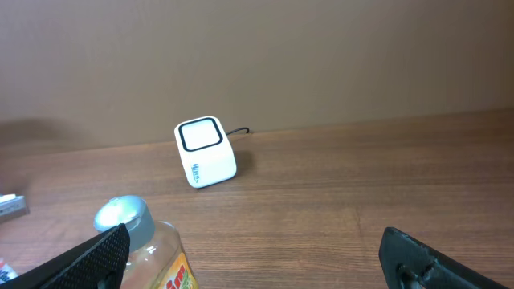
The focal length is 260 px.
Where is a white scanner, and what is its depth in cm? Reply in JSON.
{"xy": [206, 152], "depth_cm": 45.1}
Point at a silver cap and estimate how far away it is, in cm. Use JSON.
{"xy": [125, 209], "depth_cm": 16.0}
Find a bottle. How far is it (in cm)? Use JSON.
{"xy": [157, 269], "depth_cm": 16.9}
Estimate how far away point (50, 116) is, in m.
0.680
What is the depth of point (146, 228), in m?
0.166
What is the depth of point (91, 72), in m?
0.610
